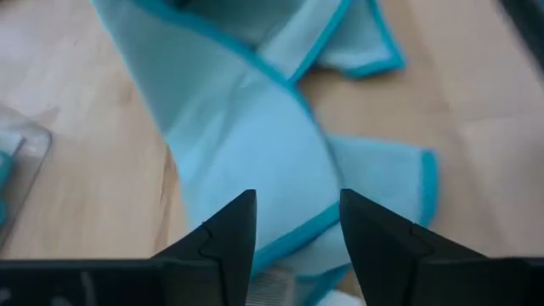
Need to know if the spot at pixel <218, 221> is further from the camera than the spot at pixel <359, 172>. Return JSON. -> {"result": false}
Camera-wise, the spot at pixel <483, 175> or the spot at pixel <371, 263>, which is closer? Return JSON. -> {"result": "spot at pixel <371, 263>"}
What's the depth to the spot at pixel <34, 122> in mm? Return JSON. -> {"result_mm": 278}
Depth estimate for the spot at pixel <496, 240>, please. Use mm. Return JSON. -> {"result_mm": 121}
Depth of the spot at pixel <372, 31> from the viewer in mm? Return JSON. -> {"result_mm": 182}
